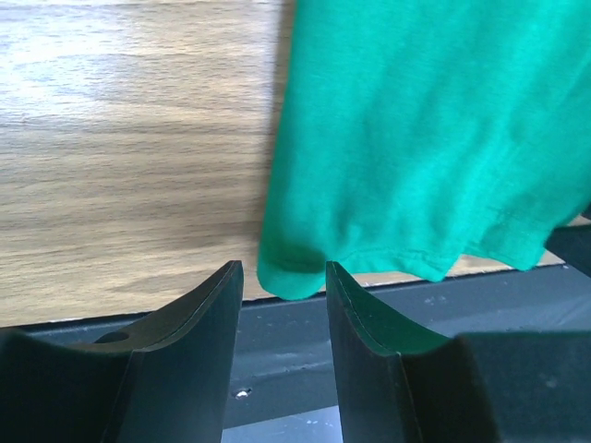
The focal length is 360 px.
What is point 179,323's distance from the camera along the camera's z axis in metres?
0.085

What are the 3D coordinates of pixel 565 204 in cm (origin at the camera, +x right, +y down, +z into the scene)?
(14.0, -1.1, 18.7)

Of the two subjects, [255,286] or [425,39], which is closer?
[425,39]

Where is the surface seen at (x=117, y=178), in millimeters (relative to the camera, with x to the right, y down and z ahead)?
(-67, -18, 133)

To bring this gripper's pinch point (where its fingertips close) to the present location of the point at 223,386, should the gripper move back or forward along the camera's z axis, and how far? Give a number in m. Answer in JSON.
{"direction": "back", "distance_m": 0.041}

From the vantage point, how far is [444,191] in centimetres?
16.9

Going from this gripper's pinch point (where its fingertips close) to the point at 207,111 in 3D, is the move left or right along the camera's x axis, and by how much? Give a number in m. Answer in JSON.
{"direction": "left", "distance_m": 0.025}

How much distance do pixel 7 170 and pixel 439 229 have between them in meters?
0.180

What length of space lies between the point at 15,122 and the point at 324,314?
169 millimetres

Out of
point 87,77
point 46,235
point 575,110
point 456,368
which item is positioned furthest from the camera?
point 575,110

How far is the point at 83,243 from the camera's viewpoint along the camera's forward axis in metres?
0.145

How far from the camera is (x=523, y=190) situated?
185 millimetres

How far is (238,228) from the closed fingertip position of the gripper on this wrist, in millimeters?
29

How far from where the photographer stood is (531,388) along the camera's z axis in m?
0.031

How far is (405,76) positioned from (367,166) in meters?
0.038

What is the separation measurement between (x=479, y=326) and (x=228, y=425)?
197 millimetres

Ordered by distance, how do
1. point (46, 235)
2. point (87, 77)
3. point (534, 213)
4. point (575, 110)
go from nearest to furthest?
1. point (87, 77)
2. point (46, 235)
3. point (575, 110)
4. point (534, 213)

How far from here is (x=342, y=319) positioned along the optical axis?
0.088 metres

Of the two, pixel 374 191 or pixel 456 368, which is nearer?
pixel 456 368

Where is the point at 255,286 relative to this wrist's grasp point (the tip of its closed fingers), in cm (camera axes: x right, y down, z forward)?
(-1.5, 1.2, 3.6)

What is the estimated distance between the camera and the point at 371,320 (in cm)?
8.7

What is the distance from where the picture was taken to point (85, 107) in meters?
0.116

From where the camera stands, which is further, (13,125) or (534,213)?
(534,213)

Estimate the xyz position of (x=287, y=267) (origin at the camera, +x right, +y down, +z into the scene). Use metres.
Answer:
(-0.005, 0.019, 0.170)

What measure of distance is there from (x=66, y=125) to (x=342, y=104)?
0.095 m

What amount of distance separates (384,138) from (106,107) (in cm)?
10.3

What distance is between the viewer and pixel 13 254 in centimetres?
14.1
